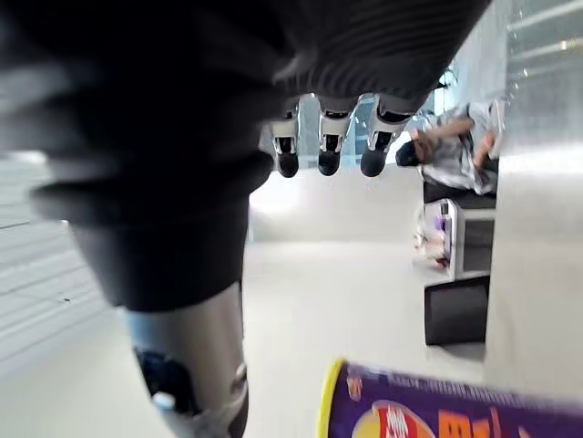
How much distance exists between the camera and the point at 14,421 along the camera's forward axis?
111.6 centimetres

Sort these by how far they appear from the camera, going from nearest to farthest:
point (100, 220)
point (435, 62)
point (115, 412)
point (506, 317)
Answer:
point (100, 220), point (435, 62), point (506, 317), point (115, 412)

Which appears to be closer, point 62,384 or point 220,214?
point 220,214

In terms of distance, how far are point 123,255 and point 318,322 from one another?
1.714 meters

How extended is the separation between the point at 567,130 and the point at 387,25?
379 mm

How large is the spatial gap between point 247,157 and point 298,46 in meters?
0.027

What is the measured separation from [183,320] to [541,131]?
1.641 ft

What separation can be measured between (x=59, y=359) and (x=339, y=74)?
6.820ft

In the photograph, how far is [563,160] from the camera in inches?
12.36

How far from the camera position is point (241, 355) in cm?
8.5

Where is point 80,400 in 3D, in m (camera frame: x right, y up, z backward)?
(-0.915, -0.764, -1.226)

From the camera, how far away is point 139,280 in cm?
6.5

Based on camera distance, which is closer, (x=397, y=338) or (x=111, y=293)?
(x=111, y=293)

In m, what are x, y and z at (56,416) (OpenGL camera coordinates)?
(-0.959, -0.787, -1.141)

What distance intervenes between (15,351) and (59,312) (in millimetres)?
315

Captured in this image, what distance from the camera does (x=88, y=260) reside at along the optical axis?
0.214 feet

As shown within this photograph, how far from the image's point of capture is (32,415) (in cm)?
115.4

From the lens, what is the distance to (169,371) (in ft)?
0.246

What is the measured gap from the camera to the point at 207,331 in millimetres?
74

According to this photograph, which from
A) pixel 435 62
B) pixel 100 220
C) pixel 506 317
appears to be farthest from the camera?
pixel 506 317

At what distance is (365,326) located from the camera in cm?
159.7

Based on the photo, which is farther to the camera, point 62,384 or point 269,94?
point 62,384

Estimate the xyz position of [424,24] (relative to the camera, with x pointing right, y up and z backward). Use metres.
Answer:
(0.034, 0.049, -0.066)
